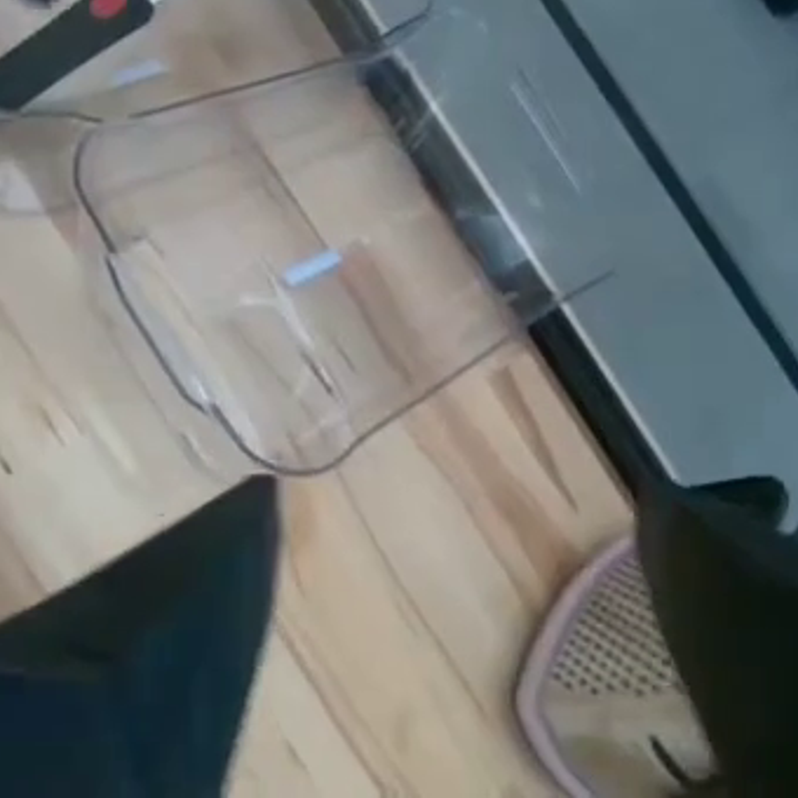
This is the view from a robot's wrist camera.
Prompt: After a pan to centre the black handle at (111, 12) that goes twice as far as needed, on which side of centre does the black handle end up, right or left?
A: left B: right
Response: B

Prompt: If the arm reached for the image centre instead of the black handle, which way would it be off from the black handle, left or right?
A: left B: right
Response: B

